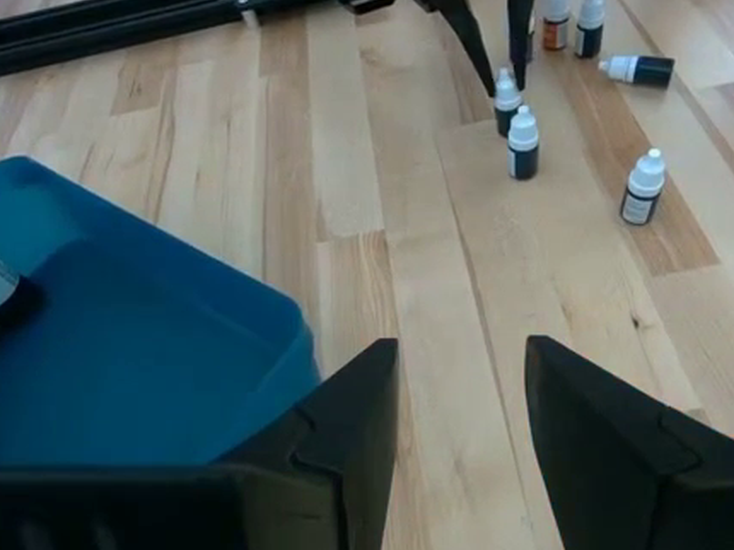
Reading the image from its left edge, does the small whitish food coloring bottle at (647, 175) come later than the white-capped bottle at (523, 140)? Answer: Yes
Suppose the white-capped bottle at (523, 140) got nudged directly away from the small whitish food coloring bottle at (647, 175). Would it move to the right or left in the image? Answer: Left
